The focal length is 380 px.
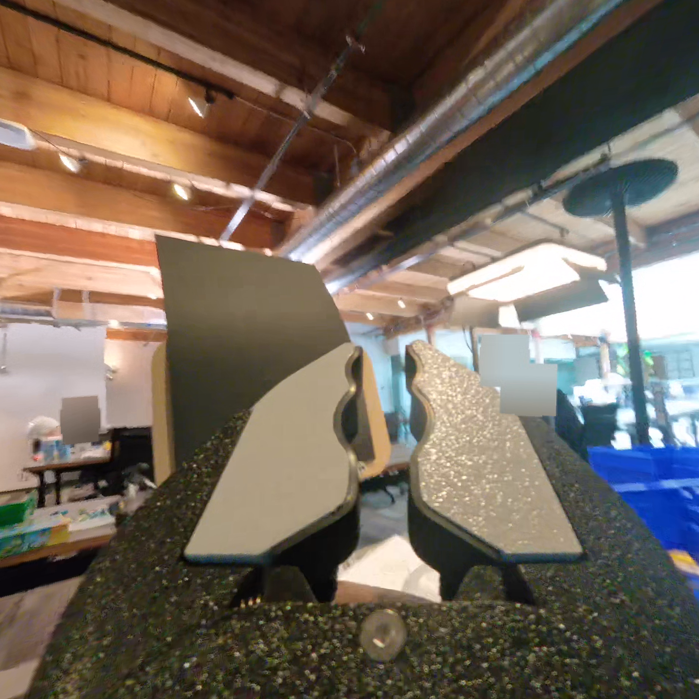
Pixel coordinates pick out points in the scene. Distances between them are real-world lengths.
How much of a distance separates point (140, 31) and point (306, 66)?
0.929 m

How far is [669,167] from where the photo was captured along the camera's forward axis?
4.380 feet

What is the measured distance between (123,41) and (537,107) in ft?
8.761

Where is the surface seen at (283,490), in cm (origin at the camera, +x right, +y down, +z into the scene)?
(-1.2, 2.8, 7.4)

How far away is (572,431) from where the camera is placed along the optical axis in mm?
2029

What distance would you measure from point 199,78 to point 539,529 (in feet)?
12.213

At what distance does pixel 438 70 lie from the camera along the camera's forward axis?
2835 mm

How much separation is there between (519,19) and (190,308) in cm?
211.4

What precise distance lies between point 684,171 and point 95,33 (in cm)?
510.5

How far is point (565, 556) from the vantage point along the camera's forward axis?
57mm

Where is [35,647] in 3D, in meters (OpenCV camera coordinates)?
(-1.529, 1.497, 1.963)

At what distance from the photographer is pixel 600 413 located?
83.00 inches

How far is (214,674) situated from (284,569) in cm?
1.6

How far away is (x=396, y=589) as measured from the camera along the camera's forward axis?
1.555 ft

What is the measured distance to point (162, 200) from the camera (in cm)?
454.4

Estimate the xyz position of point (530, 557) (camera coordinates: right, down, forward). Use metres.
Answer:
(0.030, 0.035, 0.058)

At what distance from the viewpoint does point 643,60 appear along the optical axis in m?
1.841

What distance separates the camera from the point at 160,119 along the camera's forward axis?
3.466 meters
